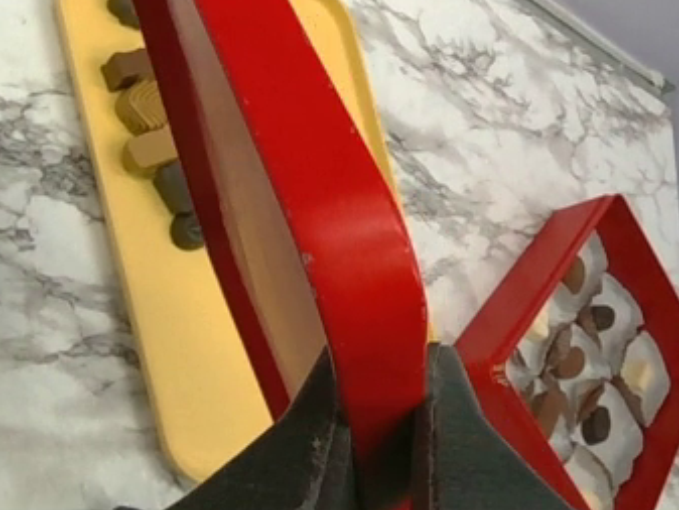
Give me the depth of the point at (109,355).
Answer: 47.5 cm.
i need the depth for the point at (561,218)
Answer: 73.5 cm.
Which object, the point at (569,460) or the point at (617,170), has more distance to the camera?
Answer: The point at (617,170).
From where the camera is, is the point at (389,45) the more distant one compared to the point at (665,87)?
Answer: No.
For this image, determine the depth of the point at (551,424).
Answer: 68.1 cm.
